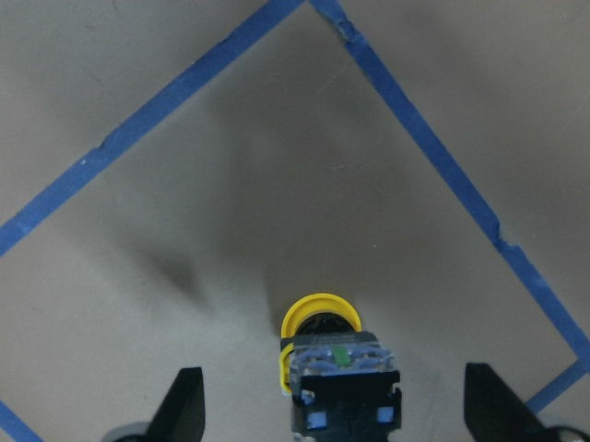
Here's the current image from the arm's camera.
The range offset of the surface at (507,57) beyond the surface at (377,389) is 2.6 inches.
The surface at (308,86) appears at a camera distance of 7.8 inches.
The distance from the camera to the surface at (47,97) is 7.4 inches.
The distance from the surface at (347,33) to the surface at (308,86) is 1.2 inches.
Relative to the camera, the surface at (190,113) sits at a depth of 7.6 inches.
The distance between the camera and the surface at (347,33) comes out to 7.7 inches.
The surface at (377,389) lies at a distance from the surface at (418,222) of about 3.8 inches.
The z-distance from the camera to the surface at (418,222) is 8.2 inches.
